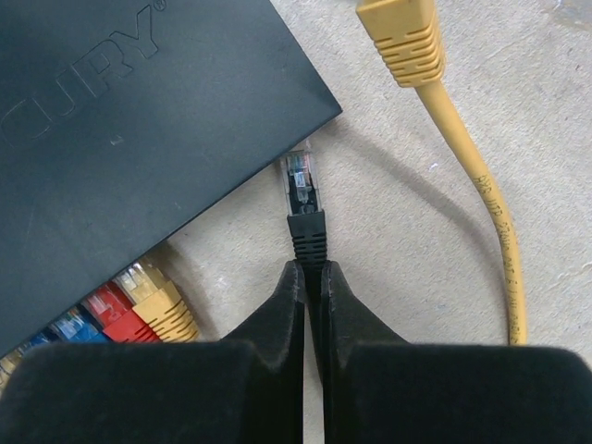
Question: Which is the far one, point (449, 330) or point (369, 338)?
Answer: I think point (449, 330).

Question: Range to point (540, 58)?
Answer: Somewhere near 139 mm.

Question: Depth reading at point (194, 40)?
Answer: The depth is 116 mm.

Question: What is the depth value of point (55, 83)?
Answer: About 119 mm from the camera.

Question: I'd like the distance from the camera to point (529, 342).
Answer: Point (529, 342) sits about 158 mm away.

